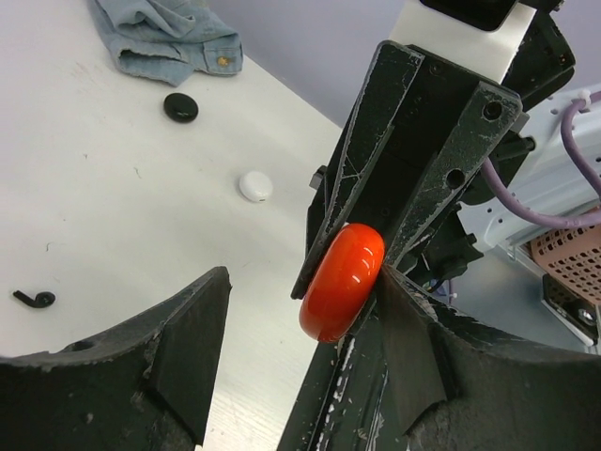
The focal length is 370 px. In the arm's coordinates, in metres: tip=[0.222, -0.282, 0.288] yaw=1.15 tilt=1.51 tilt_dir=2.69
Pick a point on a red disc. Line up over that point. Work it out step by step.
Red disc: at (345, 277)
Where the gripper would land: (300, 272)
Error right in the image: about 0.007 m
Error up in the image: about -0.011 m
Image right, in the arm's axes = (cos(yaw), sin(yaw)) = (cos(1.15), sin(1.15)) = (0.408, 0.913)
Image up, in the arm's axes = (-sin(yaw), cos(yaw)) = (-0.913, 0.408)
Move = error right * image right + error up * image up = 0.007 * (0.408, 0.913) + (-0.011) * (-0.913, 0.408) = (0.013, 0.002) m
Target = tip + move = (0.222, -0.282) + (0.013, 0.002) = (0.235, -0.280) m
Distance to move = sqrt(0.013^2 + 0.002^2) = 0.013 m
Already lined up (within 0.02 m)? 0.013 < 0.02, so yes
